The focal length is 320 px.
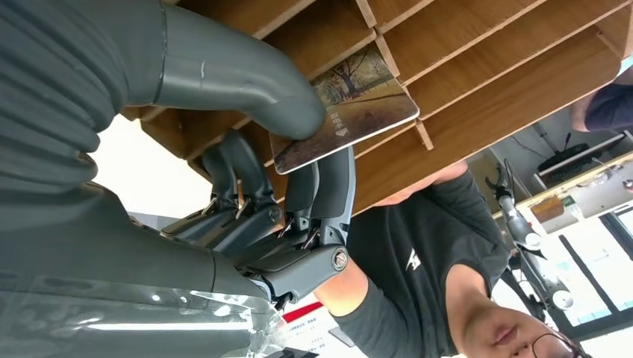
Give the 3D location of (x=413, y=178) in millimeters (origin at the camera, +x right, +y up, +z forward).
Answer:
(61, 3, 198)

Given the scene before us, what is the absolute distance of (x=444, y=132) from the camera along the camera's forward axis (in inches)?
7.63

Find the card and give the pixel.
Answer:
[345,110]

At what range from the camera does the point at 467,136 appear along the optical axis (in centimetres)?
18.9

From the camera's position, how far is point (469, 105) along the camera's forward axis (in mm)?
191

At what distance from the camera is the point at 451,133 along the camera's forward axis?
193mm

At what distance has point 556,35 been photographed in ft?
0.516

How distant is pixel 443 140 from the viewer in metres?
0.194

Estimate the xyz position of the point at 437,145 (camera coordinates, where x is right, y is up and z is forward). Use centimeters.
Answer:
(7.4, 2.3, 19.5)

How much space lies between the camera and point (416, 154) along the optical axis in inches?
7.81

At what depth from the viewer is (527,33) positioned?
0.532 feet
